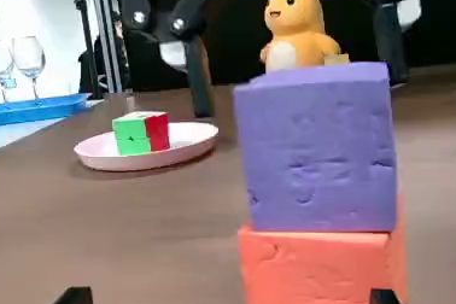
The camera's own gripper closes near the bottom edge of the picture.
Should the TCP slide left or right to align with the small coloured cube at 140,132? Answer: left
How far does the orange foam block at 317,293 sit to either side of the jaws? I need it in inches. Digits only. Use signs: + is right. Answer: +1.3
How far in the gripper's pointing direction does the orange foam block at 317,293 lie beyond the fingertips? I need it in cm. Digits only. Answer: 3.8
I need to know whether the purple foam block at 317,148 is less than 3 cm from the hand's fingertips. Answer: no
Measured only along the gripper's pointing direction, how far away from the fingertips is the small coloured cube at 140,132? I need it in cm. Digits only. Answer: 40.9
